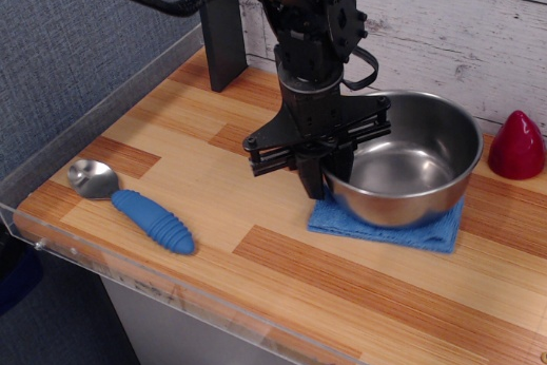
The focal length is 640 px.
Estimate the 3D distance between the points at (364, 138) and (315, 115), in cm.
5.5
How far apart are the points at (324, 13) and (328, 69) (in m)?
0.03
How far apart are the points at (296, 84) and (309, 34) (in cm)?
3.5
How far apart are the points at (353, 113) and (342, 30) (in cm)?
8.0
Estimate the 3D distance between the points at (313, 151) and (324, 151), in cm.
0.8
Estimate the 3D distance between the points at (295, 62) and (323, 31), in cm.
2.9
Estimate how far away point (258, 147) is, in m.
0.41
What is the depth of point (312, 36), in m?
0.35
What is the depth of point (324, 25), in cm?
36.0
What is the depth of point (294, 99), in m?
0.40
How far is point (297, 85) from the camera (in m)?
0.38
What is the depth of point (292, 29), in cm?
36.0
